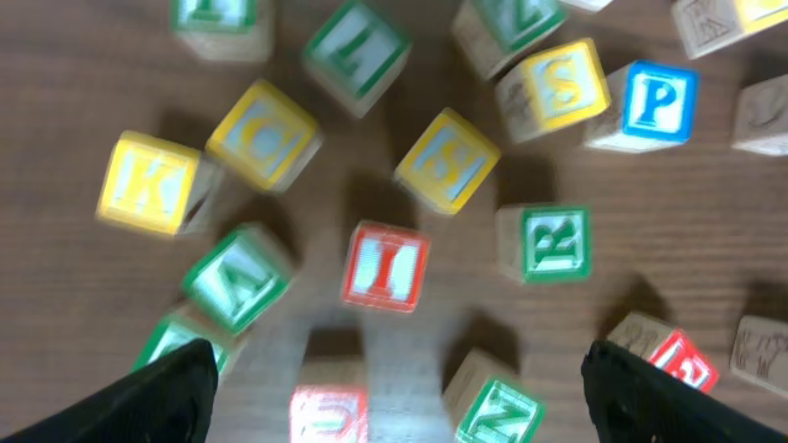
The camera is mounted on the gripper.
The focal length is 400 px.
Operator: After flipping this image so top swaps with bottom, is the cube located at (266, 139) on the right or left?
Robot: Left.
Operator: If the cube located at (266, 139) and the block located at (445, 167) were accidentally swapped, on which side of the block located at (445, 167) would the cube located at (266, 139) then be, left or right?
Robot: Right.
